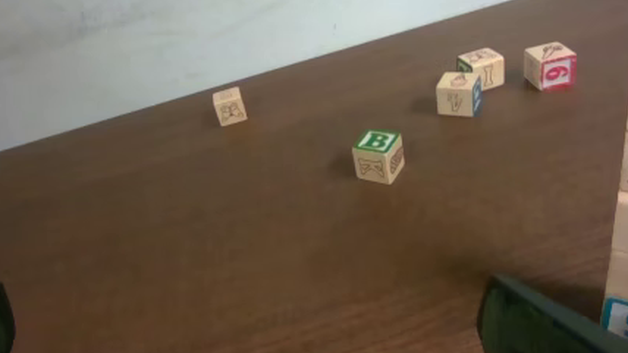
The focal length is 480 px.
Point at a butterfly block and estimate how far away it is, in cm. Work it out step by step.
Position in the image: (376, 150)
Edges: (352, 157), (404, 157)
Size in pixels = 404 - 352 = 52 px
Physical size ≈ 4.1 cm
Distance = focal length · physical size / size in pixels = 480 · 4.1 / 52 = 37.8 cm
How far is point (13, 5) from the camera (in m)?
0.56
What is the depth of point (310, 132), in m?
0.48
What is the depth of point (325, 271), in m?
0.32
